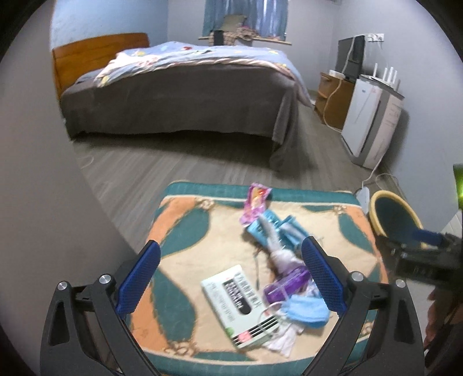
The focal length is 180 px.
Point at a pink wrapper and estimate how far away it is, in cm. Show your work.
Position in the image: (255, 202)
Edges: (244, 203), (265, 209)
Apparent size = sqrt((265 - 244)^2 + (209 - 203)^2) = 22 px
Actual size ≈ 4.5 cm
Depth = focal length * actual size / apparent size = 180 * 4.5 / 22 = 36.8 cm
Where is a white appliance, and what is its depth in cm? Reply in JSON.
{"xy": [372, 121], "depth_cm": 76.9}
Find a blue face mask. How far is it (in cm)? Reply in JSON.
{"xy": [307, 311], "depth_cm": 20.8}
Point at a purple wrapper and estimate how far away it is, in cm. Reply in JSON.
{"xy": [286, 285], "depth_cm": 24.0}
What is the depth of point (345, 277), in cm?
6.4
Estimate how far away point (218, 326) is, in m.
0.213
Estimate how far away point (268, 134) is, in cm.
80.4
